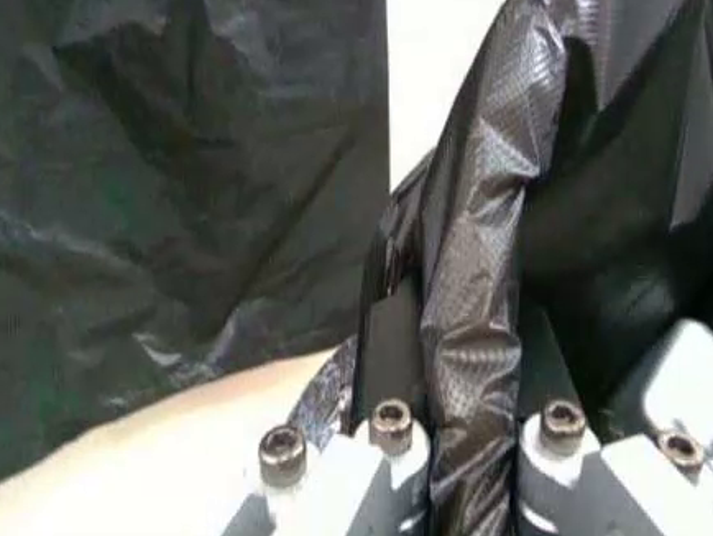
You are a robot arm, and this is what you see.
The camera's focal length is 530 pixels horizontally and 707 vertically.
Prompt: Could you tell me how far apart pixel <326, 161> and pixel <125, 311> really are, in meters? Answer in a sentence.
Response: The straight-line distance between pixel <326, 161> and pixel <125, 311> is 0.147m.

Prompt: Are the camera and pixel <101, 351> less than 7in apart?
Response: Nope

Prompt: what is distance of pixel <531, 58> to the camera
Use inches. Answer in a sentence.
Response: Pixel <531, 58> appears at a camera distance of 3.9in.

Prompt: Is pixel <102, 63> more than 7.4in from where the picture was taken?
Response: Yep

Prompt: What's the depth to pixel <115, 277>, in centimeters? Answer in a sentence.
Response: Looking through the camera, pixel <115, 277> is about 33.1cm away.

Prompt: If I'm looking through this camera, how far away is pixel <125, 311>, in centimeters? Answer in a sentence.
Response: From the lens, pixel <125, 311> is about 33.7cm away.

